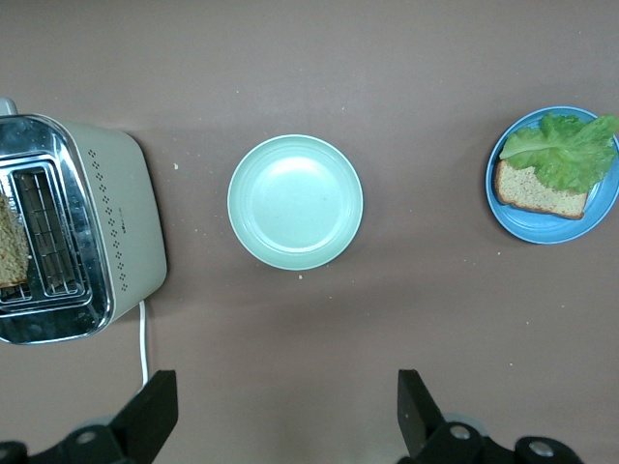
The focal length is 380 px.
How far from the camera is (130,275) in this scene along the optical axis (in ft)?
1.500

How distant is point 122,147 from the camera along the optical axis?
0.491m

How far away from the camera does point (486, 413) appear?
2.065 ft

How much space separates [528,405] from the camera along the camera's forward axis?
2.055ft

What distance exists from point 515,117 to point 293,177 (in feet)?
1.113

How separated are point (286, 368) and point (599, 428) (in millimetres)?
540

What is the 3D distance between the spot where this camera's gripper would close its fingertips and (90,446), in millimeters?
82

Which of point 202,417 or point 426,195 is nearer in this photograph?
point 426,195

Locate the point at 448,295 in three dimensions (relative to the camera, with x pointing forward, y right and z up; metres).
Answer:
(0.594, 0.215, -0.094)

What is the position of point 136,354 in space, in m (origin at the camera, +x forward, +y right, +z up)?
(0.614, -0.290, -0.195)

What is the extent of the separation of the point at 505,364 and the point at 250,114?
57.0 centimetres

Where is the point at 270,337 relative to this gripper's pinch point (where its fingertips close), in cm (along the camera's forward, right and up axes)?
(44.4, -5.8, -10.3)

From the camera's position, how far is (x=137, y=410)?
11.8 cm

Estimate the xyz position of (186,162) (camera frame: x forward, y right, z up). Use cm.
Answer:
(56.0, -19.0, 11.0)

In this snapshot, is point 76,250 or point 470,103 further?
point 470,103

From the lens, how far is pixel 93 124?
0.551 metres

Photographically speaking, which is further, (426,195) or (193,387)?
(193,387)

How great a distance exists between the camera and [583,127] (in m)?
0.518

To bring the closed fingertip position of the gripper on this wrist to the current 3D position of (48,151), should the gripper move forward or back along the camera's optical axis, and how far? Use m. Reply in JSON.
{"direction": "forward", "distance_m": 0.216}

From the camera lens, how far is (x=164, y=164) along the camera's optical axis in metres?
0.561

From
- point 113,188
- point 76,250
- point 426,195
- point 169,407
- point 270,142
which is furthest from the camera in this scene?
point 426,195

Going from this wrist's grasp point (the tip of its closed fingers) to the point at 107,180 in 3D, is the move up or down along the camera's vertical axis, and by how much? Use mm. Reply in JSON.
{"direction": "up", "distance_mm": 127}

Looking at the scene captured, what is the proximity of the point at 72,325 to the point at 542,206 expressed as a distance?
2.099ft

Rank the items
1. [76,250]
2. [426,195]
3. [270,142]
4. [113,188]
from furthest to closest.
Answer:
1. [426,195]
2. [270,142]
3. [113,188]
4. [76,250]

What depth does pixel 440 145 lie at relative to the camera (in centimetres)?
55.4

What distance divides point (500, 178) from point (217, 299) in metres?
0.468

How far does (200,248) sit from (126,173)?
15.8 cm
